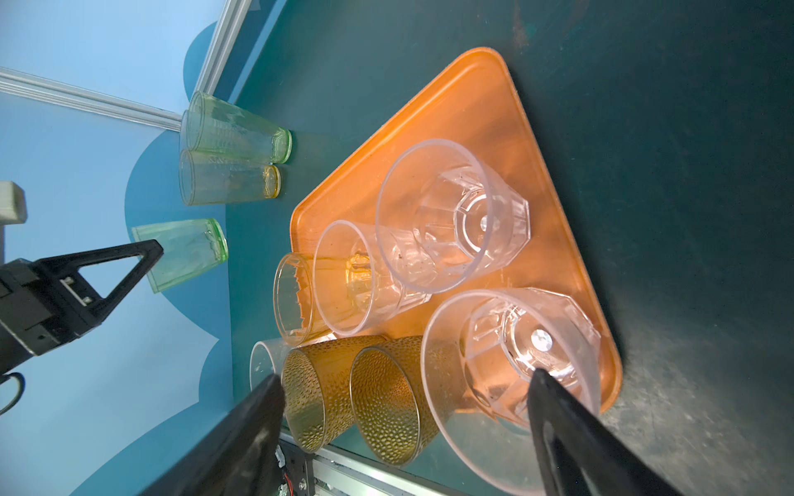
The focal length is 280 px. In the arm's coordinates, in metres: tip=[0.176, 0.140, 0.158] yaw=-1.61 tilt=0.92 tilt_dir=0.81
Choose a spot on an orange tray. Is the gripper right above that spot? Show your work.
Orange tray: pixel (467, 109)
Going straight down, the gripper lands at: (542, 314)
Offset right in the picture: about -0.055 m
Offset up in the picture: about 0.163 m
Picture right, in the arm's axes = (cos(yaw), sin(yaw)) = (cos(-1.61), sin(-1.61)) = (-0.039, -0.999)
Picture up, in the arm's axes = (-sin(yaw), cos(yaw)) = (0.999, -0.039)
Move = offset right * picture right + offset up * picture up = -0.055 * (-0.039, -0.999) + 0.163 * (0.999, -0.039) = (0.165, 0.049) m
Target = tip + move = (0.176, 0.140) + (0.165, 0.049) = (0.341, 0.189) m
Length of the move = sqrt(0.165^2 + 0.049^2) = 0.172 m
Lined up (within 0.02 m)? 0.172 >= 0.02, so no
